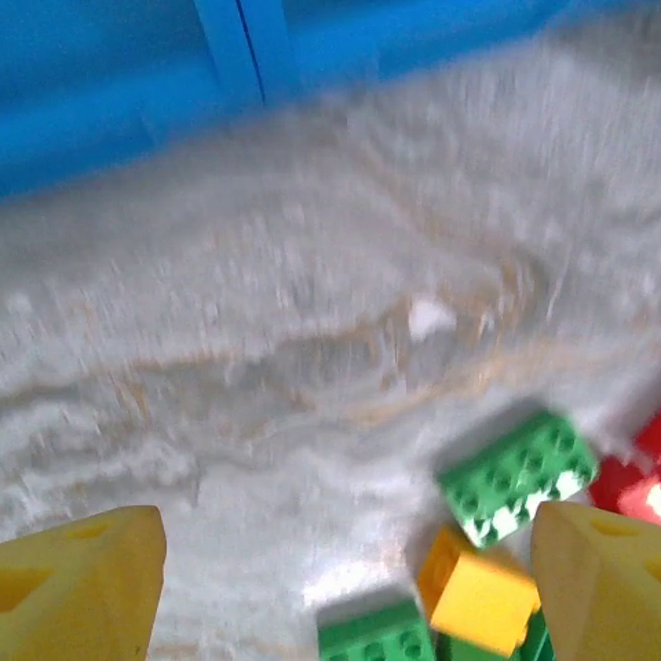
Would the test x > width / 2 evaluate to true for the blue bin at (x=91, y=92)?

no

If I tell the robot to shift its gripper rightward in the camera frame, will that help it reach the green brick at (x=541, y=462)?

yes

